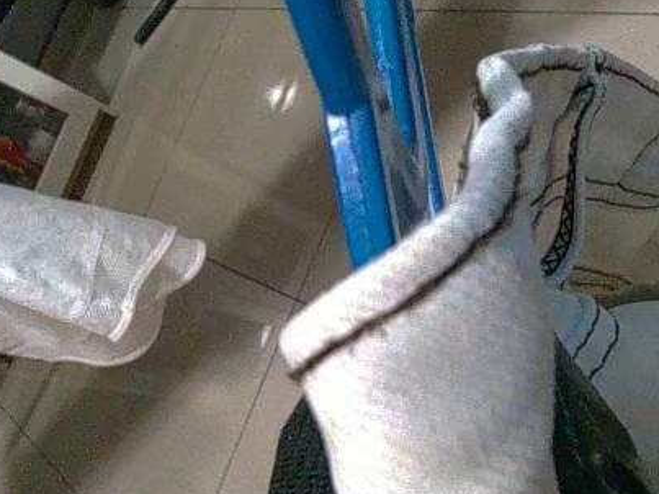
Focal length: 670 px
<question>Find the distance between the spot at (74, 251) and the camera.
(1) 53.0 cm
(2) 29.0 cm</question>
<answer>(1)</answer>
<question>Given the spot at (82, 311) and the spot at (610, 434), return the one farther from the camera.
(1) the spot at (82, 311)
(2) the spot at (610, 434)</question>
<answer>(1)</answer>
<question>What is the direct line distance between the spot at (64, 238) and the spot at (632, 471)?
(1) 52.1 cm
(2) 14.6 cm
(3) 7.7 cm
(4) 27.6 cm</question>
<answer>(1)</answer>
<question>Camera distance of the spot at (18, 283)?
(1) 50.3 cm
(2) 34.4 cm</question>
<answer>(1)</answer>
<question>Distance of the spot at (632, 471) from the lens?
(1) 3.2 cm
(2) 6.6 cm</question>
<answer>(2)</answer>
<question>How far away from the viewer does the spot at (360, 331) sit?
(1) 5.5 cm
(2) 2.8 cm</question>
<answer>(1)</answer>
